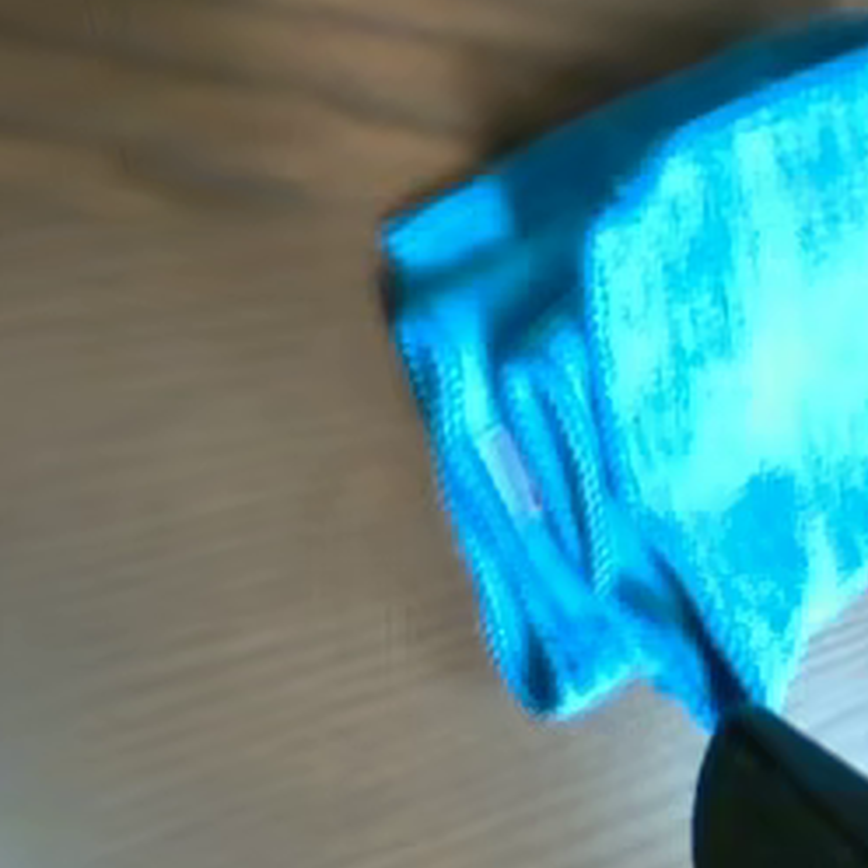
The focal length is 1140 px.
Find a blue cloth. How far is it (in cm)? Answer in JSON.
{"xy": [698, 299], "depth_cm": 22.2}
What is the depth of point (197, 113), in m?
0.20
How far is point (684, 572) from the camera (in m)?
0.22
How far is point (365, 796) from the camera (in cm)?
22.7
